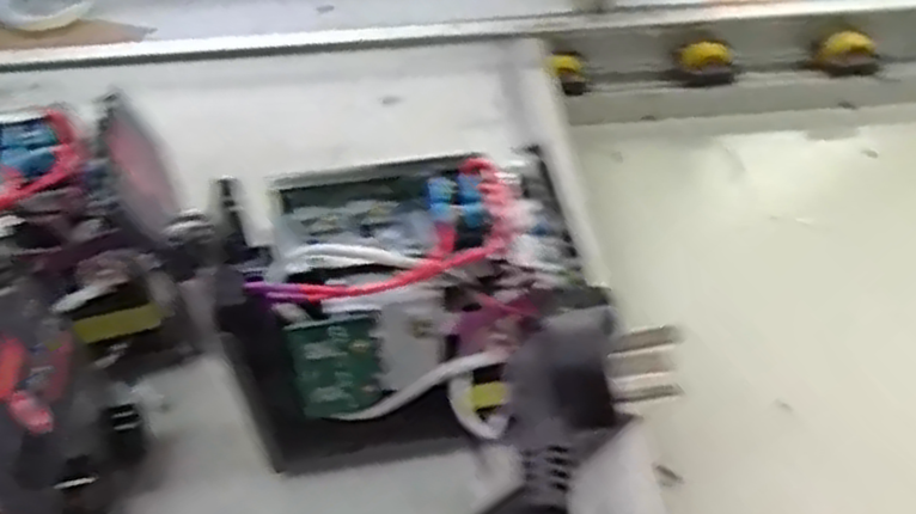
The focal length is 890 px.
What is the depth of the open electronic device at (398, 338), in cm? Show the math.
Edge pixels: (212, 298), (609, 298)
True span ≈ 24.5 cm
Span in pixels = 609 − 212 = 397 px
Distance = focal length × true span / span in pixels = 890 × 24.5 / 397 = 54.9 cm
